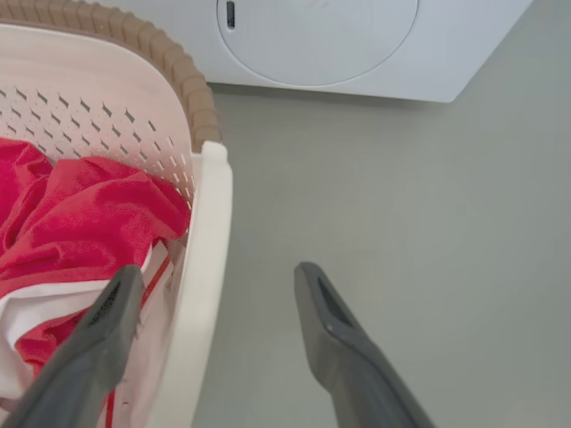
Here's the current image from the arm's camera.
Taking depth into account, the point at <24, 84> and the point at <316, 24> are 19.7 cm apart.
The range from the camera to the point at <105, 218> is 15.6 cm.
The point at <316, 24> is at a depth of 28.1 cm.
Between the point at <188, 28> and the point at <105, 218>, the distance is 18.9 cm.
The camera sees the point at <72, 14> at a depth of 15.0 cm.
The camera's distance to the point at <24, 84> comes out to 17.7 cm.
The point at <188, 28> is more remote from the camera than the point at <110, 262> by 13.4 cm.
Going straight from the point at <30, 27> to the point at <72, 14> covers 2.4 cm.
